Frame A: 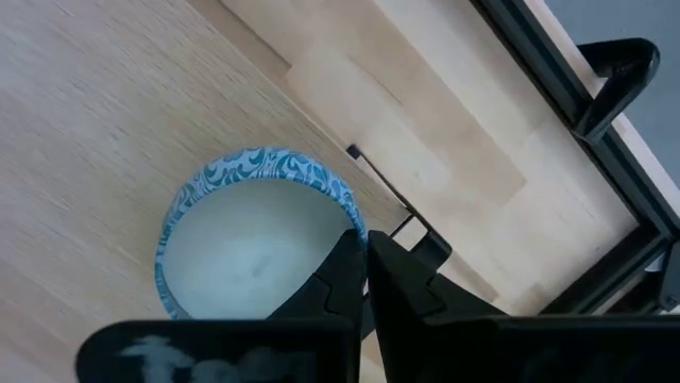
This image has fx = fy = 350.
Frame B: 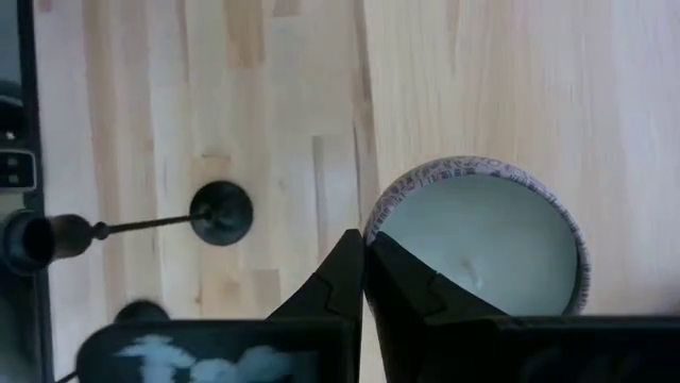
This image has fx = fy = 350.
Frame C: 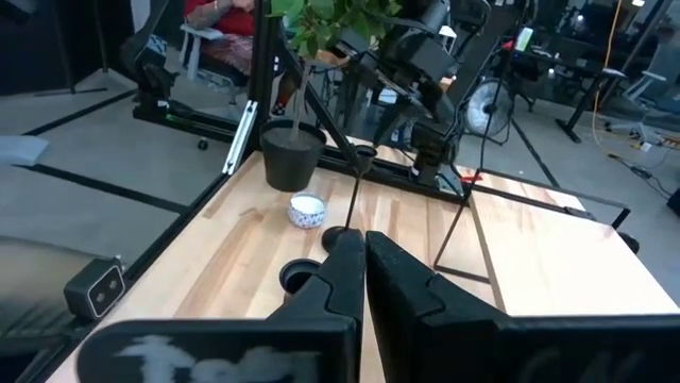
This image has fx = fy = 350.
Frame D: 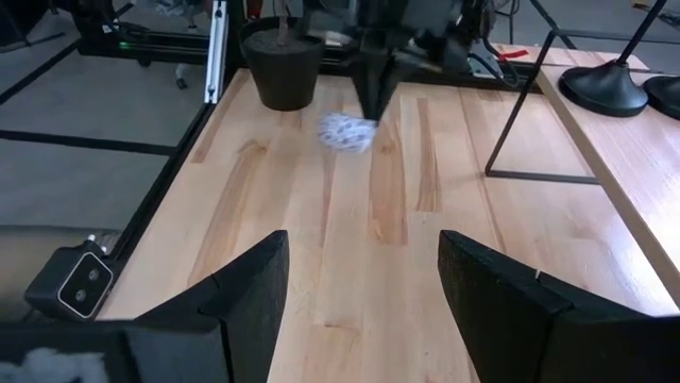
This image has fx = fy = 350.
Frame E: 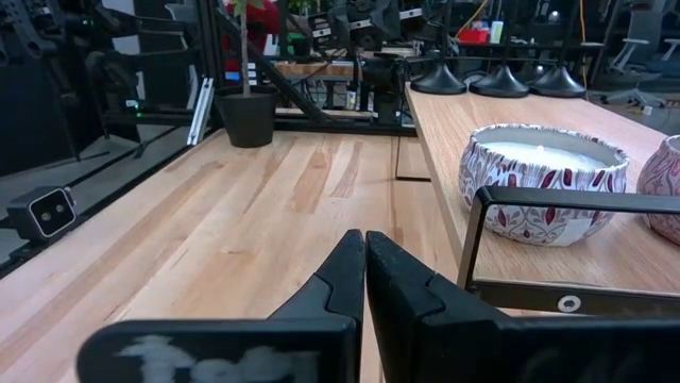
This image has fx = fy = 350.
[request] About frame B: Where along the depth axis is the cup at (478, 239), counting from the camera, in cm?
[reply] 11.5
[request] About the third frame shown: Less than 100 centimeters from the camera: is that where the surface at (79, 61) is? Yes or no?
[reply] No
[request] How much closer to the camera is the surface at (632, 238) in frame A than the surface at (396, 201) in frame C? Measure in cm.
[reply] 37.3
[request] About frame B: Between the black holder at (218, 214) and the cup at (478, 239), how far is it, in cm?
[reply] 29.5
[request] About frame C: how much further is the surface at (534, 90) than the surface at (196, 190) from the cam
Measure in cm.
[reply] 223.9
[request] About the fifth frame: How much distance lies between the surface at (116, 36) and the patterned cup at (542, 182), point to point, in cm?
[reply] 89.9
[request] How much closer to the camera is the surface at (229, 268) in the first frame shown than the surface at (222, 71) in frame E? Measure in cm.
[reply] 59.4
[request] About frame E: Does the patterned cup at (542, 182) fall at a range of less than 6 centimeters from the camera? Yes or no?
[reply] No
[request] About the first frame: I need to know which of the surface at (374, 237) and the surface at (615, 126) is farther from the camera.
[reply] surface at (615, 126)
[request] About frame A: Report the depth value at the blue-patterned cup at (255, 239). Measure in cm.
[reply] 11.6
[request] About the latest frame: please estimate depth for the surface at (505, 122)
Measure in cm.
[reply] 30.4
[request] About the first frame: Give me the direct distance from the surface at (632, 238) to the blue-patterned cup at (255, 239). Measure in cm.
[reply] 34.8
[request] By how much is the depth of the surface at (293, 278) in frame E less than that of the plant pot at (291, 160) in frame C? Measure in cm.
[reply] 25.2
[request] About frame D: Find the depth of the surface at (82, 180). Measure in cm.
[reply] 151.1
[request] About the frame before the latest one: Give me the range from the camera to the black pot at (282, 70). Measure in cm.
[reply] 45.0
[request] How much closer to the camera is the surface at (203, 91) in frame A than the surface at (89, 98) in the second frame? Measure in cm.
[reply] 27.0
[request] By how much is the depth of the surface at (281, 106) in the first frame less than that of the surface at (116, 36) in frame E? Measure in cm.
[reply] 62.5
